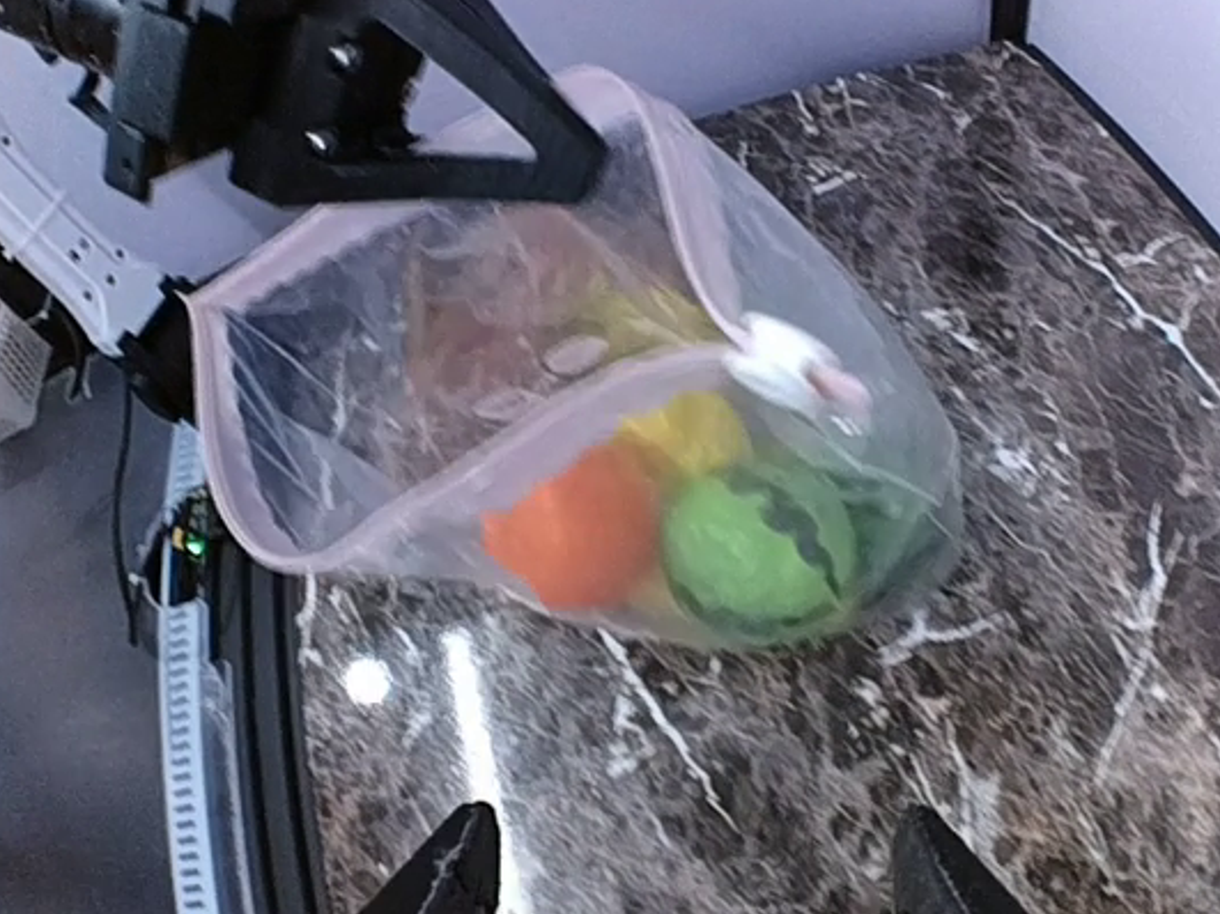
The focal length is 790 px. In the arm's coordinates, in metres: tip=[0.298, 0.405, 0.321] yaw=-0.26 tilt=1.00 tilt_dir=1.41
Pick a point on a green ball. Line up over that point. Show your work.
Green ball: at (757, 536)
Going straight down, the gripper lands at: (795, 869)
Offset right in the image ≈ -0.003 m
Offset up in the image ≈ 0.119 m
Image right, in the arm's axes = (cos(yaw), sin(yaw)) = (cos(-0.26), sin(-0.26)) = (0.966, -0.257)
Image up, in the arm's axes = (-sin(yaw), cos(yaw)) = (0.257, 0.966)
Move = offset right × image right + offset up × image up = -0.003 × (0.966, -0.257) + 0.119 × (0.257, 0.966) = (0.028, 0.116) m
Target = tip + move = (0.298, 0.405) + (0.028, 0.116) = (0.326, 0.521) m
Length of the move = √(0.028² + 0.116²) = 0.119 m
Lined up before the move (within 0.02 m)? 0.119 ≥ 0.02, so no
